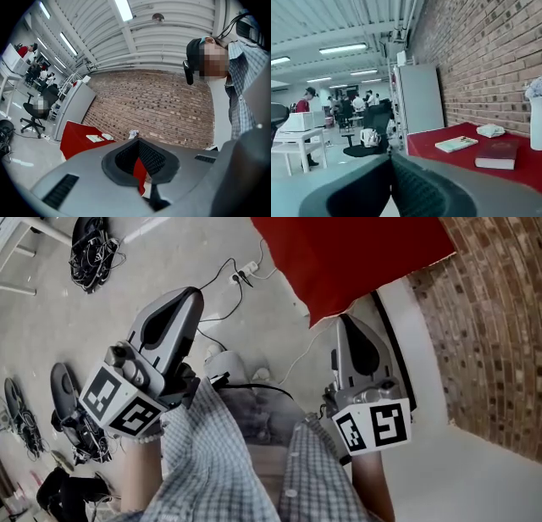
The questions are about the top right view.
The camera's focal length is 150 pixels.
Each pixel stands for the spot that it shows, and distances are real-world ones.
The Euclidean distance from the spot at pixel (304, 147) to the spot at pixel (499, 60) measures 81 inches.
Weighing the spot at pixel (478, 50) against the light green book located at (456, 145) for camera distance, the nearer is the light green book located at (456, 145).
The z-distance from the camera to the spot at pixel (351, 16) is 98 inches.
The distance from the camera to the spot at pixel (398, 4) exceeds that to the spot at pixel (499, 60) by 41 inches.
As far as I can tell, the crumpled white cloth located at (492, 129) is 34 inches from the camera.
